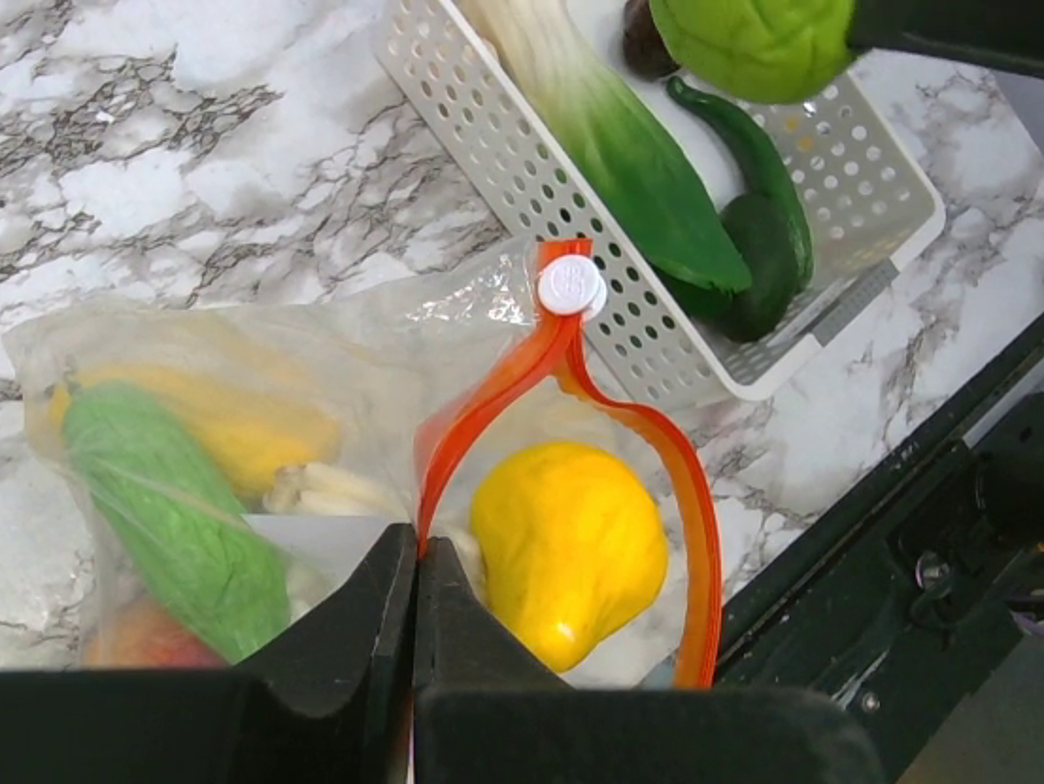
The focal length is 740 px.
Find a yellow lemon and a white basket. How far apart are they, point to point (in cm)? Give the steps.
Yellow lemon: at (565, 520), depth ≈ 23.4 cm
White basket: at (871, 203), depth ≈ 42.9 cm
Offset in the image plane ≈ 27.1 cm
Depth offset = 42.9 − 23.4 = 19.5 cm
Straight-line distance = √(offset in the image plane² + depth offset²) = √(27.1² + 19.5²) = 33.4 cm
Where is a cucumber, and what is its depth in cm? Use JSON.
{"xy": [153, 482], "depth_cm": 27.0}
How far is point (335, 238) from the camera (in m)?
0.394
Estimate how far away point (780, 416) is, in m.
0.466
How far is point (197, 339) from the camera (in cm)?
35.6
